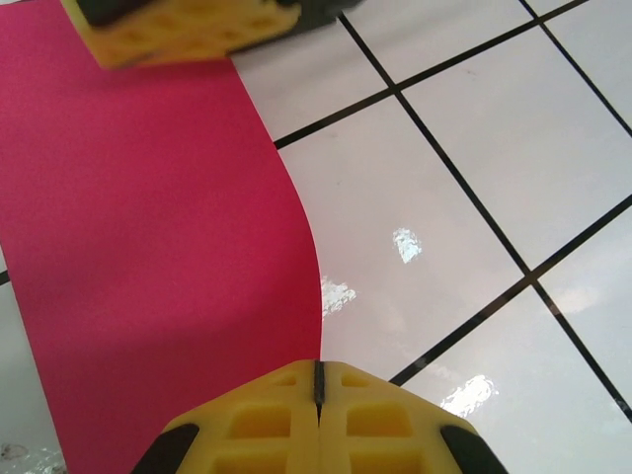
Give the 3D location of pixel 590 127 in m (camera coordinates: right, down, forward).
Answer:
(0.135, -0.055, 0.190)

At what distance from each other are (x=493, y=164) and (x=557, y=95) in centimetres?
5.9

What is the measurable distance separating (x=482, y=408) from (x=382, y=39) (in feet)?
0.54

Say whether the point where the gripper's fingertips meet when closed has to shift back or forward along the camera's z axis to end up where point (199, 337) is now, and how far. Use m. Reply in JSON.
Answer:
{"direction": "forward", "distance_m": 0.037}

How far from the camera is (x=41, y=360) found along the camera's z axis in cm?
12.1

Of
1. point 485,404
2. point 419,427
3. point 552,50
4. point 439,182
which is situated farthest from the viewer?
point 552,50

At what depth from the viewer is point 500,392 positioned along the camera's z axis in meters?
0.14

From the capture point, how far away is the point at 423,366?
0.14 metres

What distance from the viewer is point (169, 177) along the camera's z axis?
0.14 m

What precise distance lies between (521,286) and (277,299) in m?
0.10

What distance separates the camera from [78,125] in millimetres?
143

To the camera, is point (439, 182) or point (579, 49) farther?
point (579, 49)

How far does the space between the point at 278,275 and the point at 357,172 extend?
0.05m

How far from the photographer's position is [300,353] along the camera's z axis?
5.32 inches

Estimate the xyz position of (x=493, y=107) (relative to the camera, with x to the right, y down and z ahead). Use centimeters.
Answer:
(8.4, -6.2, 18.2)

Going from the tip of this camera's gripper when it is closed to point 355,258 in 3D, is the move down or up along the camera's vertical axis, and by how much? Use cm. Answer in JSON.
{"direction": "up", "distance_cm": 2.7}

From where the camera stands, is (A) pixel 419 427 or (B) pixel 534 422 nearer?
(A) pixel 419 427

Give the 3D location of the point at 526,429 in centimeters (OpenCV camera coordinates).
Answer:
(7.8, 6.9, 14.2)

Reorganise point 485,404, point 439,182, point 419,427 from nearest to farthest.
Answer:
point 419,427
point 485,404
point 439,182

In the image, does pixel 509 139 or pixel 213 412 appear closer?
pixel 213 412

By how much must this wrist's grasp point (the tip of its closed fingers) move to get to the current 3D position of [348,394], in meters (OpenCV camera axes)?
(0.005, -0.005, -0.020)

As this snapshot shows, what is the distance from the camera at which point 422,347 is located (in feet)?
0.47

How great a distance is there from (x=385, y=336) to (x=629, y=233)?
12.8 centimetres

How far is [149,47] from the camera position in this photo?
10.3 cm

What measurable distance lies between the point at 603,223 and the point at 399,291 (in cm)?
10.6

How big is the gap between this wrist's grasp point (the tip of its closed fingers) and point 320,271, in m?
0.06

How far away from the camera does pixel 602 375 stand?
0.505 feet
